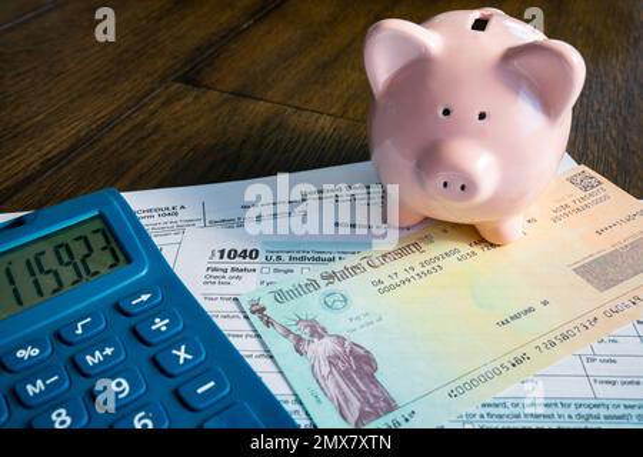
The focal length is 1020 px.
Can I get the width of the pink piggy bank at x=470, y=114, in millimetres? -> 97 millimetres
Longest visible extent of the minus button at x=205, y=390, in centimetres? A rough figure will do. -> 2 centimetres
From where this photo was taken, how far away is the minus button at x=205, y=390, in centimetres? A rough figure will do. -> 39 centimetres
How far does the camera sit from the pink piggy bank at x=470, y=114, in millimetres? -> 417 millimetres
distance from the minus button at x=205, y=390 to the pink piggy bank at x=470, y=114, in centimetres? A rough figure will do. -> 15 centimetres
